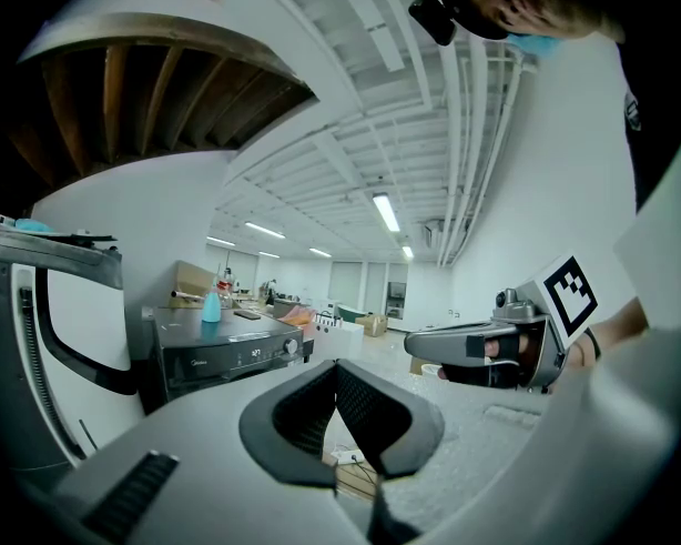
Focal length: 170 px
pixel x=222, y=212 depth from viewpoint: 387 cm
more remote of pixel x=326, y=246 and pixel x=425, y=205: Pixel x=326, y=246
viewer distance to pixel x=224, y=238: 479 cm
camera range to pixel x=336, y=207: 326 cm
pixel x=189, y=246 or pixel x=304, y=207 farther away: Pixel x=304, y=207
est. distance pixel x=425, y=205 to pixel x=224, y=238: 576 cm
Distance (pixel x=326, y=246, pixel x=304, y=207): 239 cm
